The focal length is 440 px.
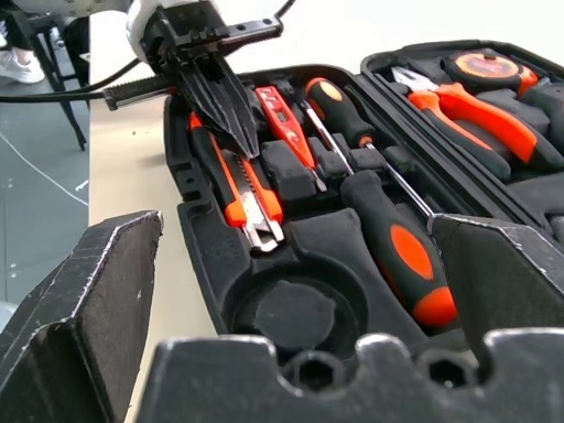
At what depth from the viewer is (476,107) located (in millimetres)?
287

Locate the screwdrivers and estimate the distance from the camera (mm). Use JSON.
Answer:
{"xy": [393, 225], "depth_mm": 208}

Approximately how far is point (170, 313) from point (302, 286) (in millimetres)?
66

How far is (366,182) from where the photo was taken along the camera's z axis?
9.18 inches

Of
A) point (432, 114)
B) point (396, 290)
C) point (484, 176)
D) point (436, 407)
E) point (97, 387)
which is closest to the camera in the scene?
point (436, 407)

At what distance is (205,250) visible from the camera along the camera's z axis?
0.204 m

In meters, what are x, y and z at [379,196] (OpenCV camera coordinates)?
(0.050, -0.008, 0.225)

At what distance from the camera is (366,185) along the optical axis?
0.760 ft

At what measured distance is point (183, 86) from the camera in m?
0.267

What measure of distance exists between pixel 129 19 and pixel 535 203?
256mm

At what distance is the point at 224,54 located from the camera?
281 millimetres

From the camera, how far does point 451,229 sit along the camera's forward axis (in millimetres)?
95

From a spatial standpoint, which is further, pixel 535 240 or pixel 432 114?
pixel 432 114

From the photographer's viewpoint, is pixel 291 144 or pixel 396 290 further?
pixel 291 144

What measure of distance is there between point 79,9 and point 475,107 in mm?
281

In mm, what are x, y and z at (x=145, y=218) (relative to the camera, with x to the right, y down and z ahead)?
(-29, 1, 94)

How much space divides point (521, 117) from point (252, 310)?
0.702 feet

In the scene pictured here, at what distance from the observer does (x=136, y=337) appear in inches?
3.16
